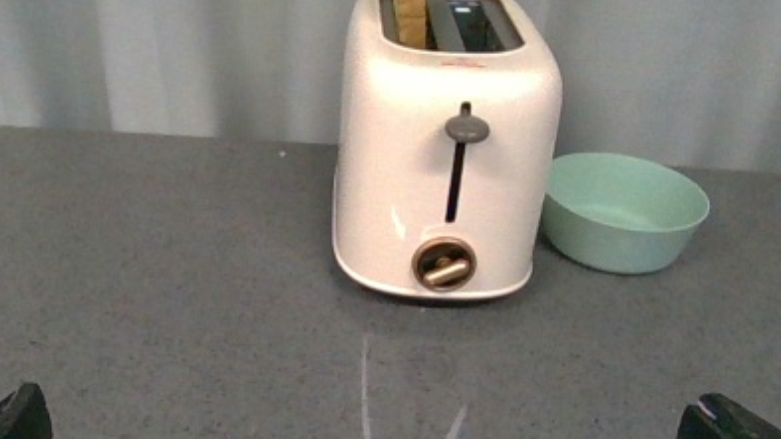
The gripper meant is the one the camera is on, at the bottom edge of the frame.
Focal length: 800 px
The gap between the jaw tips and the cream toaster located at (446, 144) is about 37.3 centimeters.
